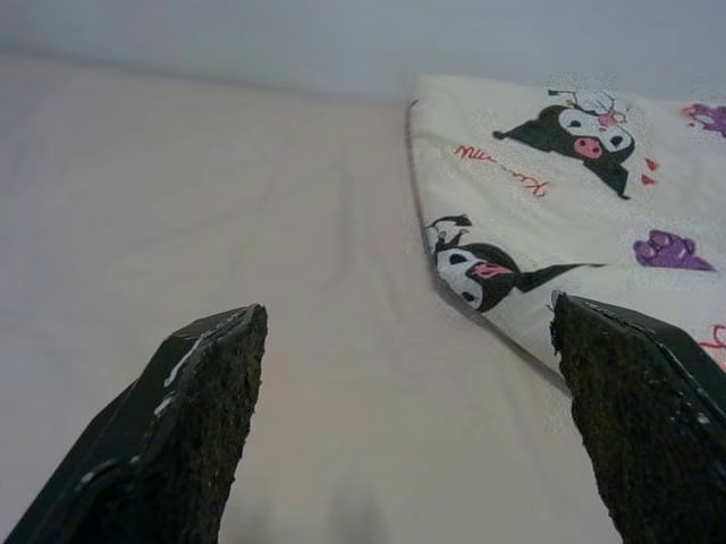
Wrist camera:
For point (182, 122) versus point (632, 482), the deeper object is point (182, 122).
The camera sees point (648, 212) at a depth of 600 millimeters.
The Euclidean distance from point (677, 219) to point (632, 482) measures 644 millimeters.
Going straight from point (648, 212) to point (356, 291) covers 401 millimeters.
